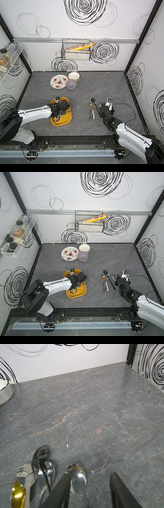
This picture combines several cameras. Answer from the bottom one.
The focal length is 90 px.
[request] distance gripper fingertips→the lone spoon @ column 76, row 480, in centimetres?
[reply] 10.0 cm
